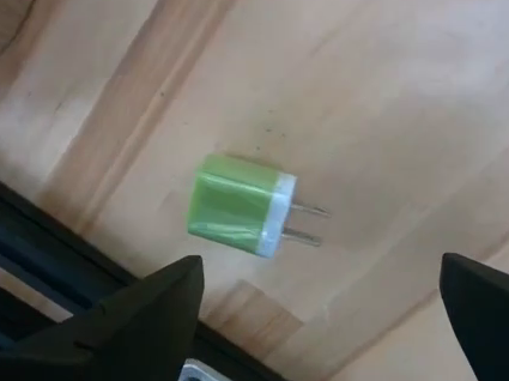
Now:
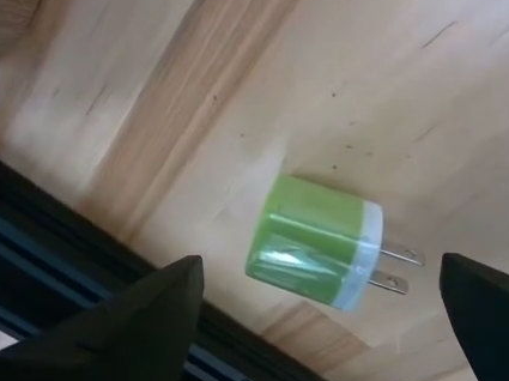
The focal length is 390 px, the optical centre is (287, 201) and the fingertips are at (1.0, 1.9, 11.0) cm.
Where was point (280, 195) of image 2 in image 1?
[211, 161]
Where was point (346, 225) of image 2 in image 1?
[264, 181]
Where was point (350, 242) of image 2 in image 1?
[266, 194]
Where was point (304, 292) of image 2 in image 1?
[233, 241]
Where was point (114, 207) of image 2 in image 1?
[72, 198]
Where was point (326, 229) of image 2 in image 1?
[247, 184]
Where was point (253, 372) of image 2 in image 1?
[198, 350]
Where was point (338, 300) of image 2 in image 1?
[260, 244]
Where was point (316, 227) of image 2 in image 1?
[240, 182]
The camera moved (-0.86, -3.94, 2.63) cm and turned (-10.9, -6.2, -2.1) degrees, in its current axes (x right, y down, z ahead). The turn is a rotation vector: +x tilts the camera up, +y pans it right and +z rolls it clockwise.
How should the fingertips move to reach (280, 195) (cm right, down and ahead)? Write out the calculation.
In image 1: (211, 161)
Lens distortion: small
Corrected for the turn = (211, 161) rotated by (10.9, 6.2, 2.1) degrees = (255, 83)
Parallax in y = 83 - 195 = -112 px
Pixels from centre = 83 - 201 = -118 px
Depth = (focal length * move down - pixels from centre * move ahead) / parallax = (390 * (-3.94) - (-118) * 2.63) / (-112) = (-1536.6 - (-310.34)) / (-112) = -1226.26 / (-112) = 10.9 cm
Right of the camera = (x - centre x) * depth / focal length = (280 - 287) * 10.9 / 390 = -0.2 cm
Down from the camera = (y - centre y) * depth / focal length = (195 - 201) * 10.9 / 390 = -0.2 cm
Offset = (right, down, depth) - fingertips = (-0.2, -0.2, 10.9) - (1.0, 1.9, 11.0) = (-1.2, -2.1, -0.1) cm
Would the fingertips close on that exact spot? no
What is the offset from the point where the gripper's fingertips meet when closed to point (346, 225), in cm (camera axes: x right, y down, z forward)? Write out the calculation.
In image 1: (264, 181)
Lens distortion: small
Corrected for the turn = (264, 181) rotated by (10.9, 6.2, 2.1) degrees = (308, 105)
Parallax in y = 105 - 225 = -120 px
Pixels from centre = 105 - 201 = -96 px
Depth = (focal length * move down - pixels from centre * move ahead) / parallax = (390 * (-3.94) - (-96) * 2.63) / (-120) = (-1536.6 - (-252.48)) / (-120) = -1284.12 / (-120) = 10.7 cm
Right of the camera = (x - centre x) * depth / focal length = (346 - 287) * 10.7 / 390 = 1.6 cm
Down from the camera = (y - centre y) * depth / focal length = (225 - 201) * 10.7 / 390 = 0.7 cm
Offset = (right, down, depth) - fingertips = (1.6, 0.7, 10.7) - (1.0, 1.9, 11.0) = (0.6, -1.2, -0.3) cm
Would the fingertips close on that exact spot? maybe
